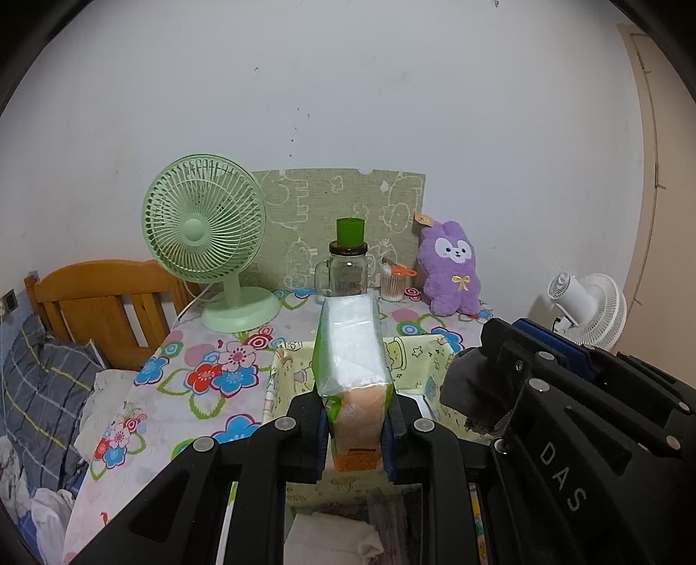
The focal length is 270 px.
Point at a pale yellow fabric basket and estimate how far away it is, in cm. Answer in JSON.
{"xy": [434, 343], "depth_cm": 30.2}
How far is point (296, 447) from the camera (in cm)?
7.0
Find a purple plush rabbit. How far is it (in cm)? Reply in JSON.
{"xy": [453, 269], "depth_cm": 52.2}
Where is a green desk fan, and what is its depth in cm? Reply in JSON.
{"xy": [204, 234], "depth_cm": 33.8}
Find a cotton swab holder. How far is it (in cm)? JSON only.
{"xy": [393, 283], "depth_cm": 56.6}
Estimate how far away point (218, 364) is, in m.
0.386
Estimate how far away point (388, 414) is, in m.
0.083
